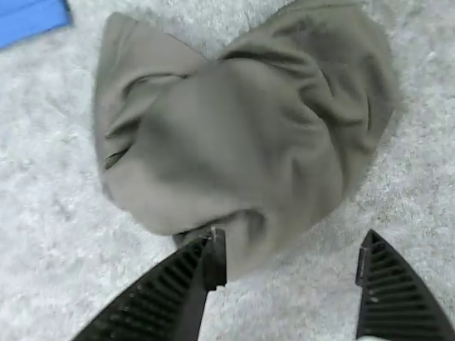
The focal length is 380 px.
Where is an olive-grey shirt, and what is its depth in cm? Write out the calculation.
Position in the image: (243, 134)
Opposite edges: (96, 154), (387, 124)
Span in pixels = sqrt((387 - 96)**2 + (154 - 124)**2) = 293 px
Real span ~ 20.0 cm
Distance = focal length * real span / span in pixels = 380 * 20.0 / 293 = 25.9 cm
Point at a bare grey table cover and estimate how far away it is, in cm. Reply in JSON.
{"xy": [451, 150], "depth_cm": 26.3}
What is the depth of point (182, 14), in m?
0.247
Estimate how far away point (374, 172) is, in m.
0.265
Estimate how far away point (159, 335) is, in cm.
8.4
